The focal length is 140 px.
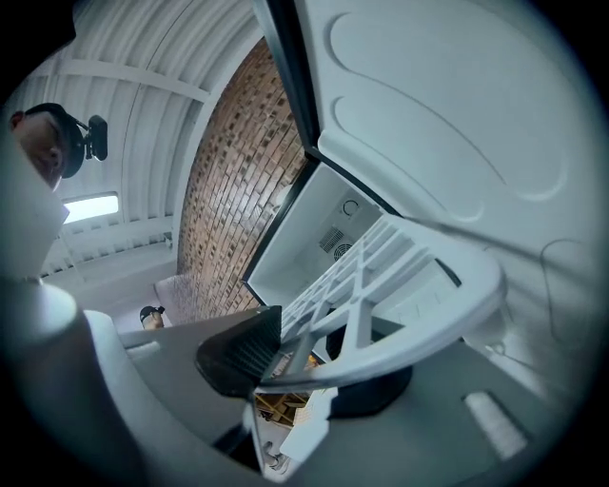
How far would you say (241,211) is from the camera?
821mm

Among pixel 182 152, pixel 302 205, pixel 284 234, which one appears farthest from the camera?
pixel 182 152

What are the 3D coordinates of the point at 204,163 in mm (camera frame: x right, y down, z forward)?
(-796, -601, 920)

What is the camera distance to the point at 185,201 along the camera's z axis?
1157 millimetres

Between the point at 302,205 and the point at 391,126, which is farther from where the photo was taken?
the point at 302,205

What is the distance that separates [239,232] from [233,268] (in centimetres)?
29.5

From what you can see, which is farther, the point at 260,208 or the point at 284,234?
the point at 260,208

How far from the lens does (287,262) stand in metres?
0.51

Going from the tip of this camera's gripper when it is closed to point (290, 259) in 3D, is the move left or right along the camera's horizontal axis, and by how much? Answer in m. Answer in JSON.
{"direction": "left", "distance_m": 0.044}

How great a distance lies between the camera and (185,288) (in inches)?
65.57

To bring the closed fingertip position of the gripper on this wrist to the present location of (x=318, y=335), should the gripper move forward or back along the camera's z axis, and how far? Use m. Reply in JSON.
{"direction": "back", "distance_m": 0.036}

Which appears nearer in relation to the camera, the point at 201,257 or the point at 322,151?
the point at 322,151

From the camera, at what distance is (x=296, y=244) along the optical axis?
17.34 inches

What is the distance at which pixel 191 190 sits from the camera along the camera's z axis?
106.6 centimetres

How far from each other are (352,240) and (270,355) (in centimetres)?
39.7

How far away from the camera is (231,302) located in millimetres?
1097

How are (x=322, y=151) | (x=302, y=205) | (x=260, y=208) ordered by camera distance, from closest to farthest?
(x=322, y=151) < (x=302, y=205) < (x=260, y=208)

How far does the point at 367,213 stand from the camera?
1.284 feet

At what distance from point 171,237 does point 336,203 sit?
7.181 ft

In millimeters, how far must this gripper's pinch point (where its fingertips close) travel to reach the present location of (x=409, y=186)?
140

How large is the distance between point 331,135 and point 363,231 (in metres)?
0.33

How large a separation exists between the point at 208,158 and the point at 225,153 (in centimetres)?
22.0

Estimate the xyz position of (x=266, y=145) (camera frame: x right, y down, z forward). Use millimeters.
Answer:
(-199, -490, 657)

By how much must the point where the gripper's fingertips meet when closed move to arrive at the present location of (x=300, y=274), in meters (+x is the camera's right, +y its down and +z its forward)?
(-0.012, 0.077, 0.415)

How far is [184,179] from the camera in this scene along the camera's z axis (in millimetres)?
1115

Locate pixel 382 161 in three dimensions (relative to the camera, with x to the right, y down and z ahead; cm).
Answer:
(7.0, -7.1, 11.3)

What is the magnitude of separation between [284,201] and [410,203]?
213mm
